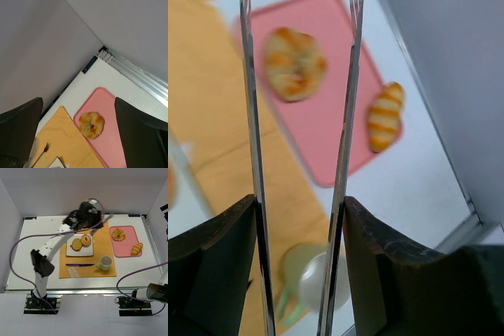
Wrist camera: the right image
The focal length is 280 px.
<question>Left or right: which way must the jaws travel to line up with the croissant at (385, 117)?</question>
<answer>Right.</answer>
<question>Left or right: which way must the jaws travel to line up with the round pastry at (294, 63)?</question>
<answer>Left.</answer>
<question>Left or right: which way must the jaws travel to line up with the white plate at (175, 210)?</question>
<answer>Left.</answer>
